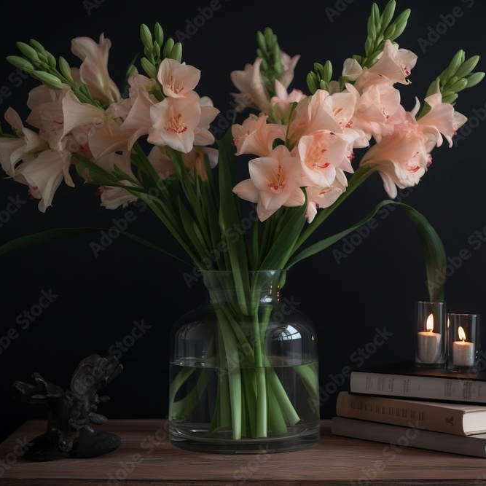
### Does the glass candle holder seen at 431,334 stretch wider than 0.023 m?
yes

### Planning a pinch grasp on the small metal sculpture seen at 72,412: how wide is it in meters? Reply in plain English.
Maybe 0.13 m.

### In three-dimensional space, how far apart are the dark book cover seen at 457,374 and the small metal sculpture seen at 72,412 in meters? Reply in plain English.
About 0.45 m, straight-line.

### How far from the camera would you say the glass candle holder seen at 431,334 is in meters? Reply in plain English.
Estimated at 1.36 m.

### How far is the clear glass vase seen at 244,370 located from the lit candle seen at 429,344 in meters? Reply in plain English.
roughly 0.25 m

### From this photo, how wide is the lit candle seen at 429,344 in meters? Reply in plain English.
roughly 0.03 m

### Before I do anything, I need to know how wide the clear glass vase seen at 244,370 is. (in meters) Reply in plain English.
0.17 m, roughly.

